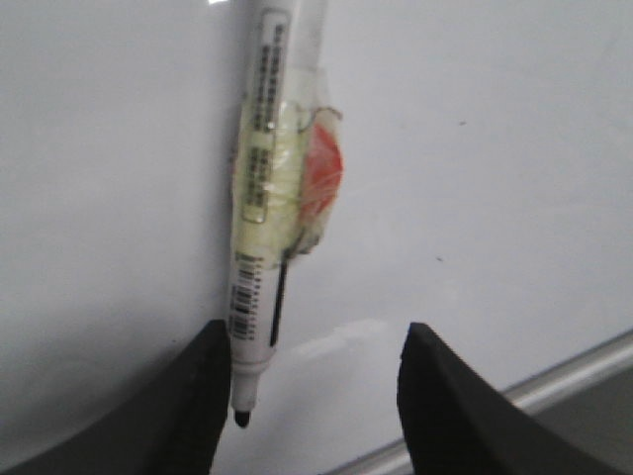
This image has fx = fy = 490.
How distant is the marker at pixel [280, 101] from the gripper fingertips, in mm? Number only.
60
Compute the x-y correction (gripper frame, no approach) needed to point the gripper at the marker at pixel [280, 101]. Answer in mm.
7 left; 58 up
